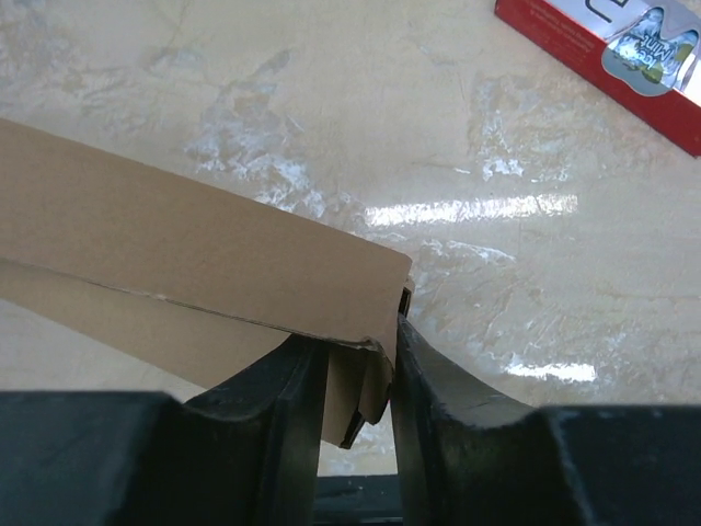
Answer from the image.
Say the depth of the surface at 535,49. Tell me briefly. Answer: I'd estimate 0.321 metres.
Estimate the distance that separates the surface at 369,205 and the surface at 264,293. Tell me briefly. Answer: Around 0.212 metres.
The surface at 515,277 is less than 0.1 metres from camera, true? (yes/no) Answer: No
is the surface at 185,392 more distant from the lens than the surface at 264,293
(yes/no) Answer: Yes
Where along the depth axis is the surface at 369,205, counting from the camera? Tell me briefly. Answer: Maybe 0.333 metres.
What distance separates the surface at 225,115 from the camera? Tell me briefly. Answer: It's 0.347 metres away.
Less than 0.66 metres between the lens and the surface at 664,187? (yes/no) Answer: Yes
Roughly how far is the surface at 535,49 from the surface at 664,187 in the actual scene? Tell me briefly. Answer: About 0.139 metres, straight-line.
